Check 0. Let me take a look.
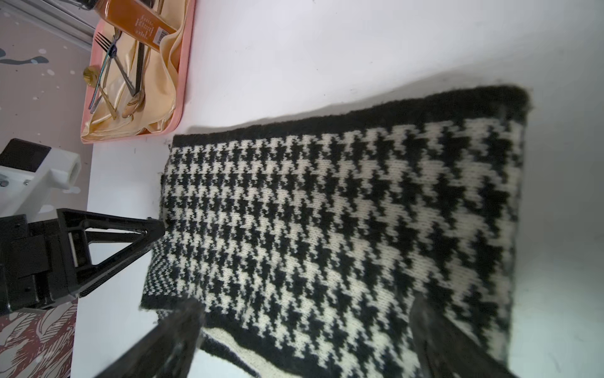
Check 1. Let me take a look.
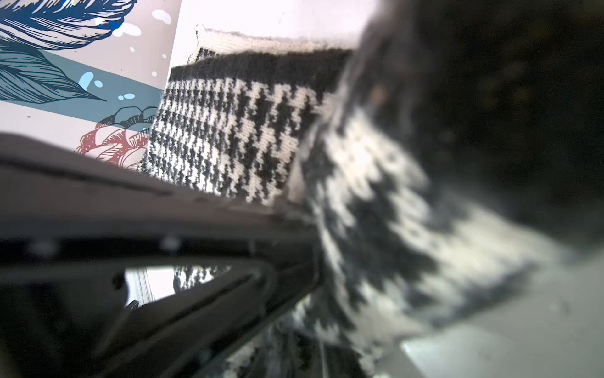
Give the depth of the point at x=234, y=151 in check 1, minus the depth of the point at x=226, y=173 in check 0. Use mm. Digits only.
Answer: -92
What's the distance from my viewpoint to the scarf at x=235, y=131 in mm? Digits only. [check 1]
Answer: 150
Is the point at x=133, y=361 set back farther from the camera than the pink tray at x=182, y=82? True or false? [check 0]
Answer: False.
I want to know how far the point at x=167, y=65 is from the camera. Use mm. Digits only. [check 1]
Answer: 388
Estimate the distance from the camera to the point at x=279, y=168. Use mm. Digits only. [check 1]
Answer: 122
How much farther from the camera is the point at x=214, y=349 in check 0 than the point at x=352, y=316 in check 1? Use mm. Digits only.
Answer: 146
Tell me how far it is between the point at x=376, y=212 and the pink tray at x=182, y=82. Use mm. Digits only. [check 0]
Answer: 304
